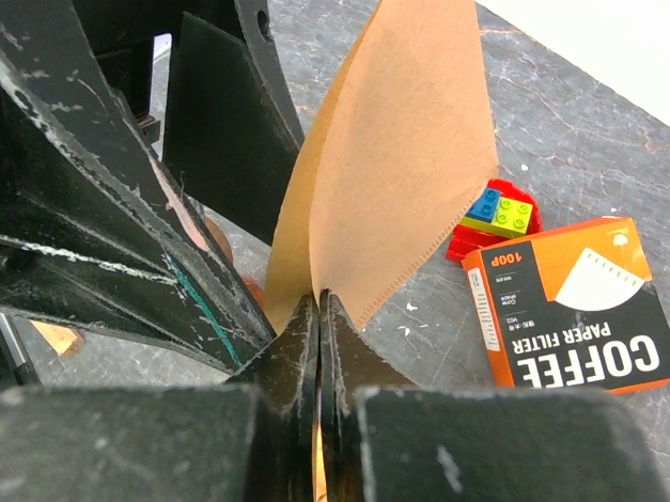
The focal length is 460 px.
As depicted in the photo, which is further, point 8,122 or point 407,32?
point 407,32

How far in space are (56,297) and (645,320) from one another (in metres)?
0.41

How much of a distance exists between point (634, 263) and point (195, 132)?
37.6cm

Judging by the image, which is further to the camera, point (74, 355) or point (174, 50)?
point (74, 355)

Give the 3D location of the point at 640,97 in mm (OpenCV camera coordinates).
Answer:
(345, -173, 525)

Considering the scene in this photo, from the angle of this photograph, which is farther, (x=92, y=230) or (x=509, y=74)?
(x=509, y=74)

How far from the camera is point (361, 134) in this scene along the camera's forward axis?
0.445ft

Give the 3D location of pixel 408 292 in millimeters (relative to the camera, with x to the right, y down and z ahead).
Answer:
(75, 42, 473)

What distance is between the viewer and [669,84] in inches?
19.98

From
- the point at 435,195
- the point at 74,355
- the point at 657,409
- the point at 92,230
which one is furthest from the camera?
the point at 74,355

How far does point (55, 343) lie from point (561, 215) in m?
0.55

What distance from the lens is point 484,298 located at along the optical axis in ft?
1.30

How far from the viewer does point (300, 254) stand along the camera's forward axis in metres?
0.14

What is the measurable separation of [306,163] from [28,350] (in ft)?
1.68

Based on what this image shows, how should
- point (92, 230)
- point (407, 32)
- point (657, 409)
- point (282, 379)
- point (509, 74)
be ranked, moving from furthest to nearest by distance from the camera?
point (509, 74)
point (657, 409)
point (407, 32)
point (92, 230)
point (282, 379)

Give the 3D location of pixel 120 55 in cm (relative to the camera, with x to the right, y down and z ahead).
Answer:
(-6.0, -5.5, 12.7)

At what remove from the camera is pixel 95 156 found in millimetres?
84

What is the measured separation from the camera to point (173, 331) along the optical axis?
4.72 inches

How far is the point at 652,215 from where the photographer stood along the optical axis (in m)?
0.47

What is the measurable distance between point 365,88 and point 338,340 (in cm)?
7.3

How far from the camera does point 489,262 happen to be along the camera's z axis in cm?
38.7

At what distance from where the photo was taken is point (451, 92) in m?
0.15

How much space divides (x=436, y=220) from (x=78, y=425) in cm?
14.6
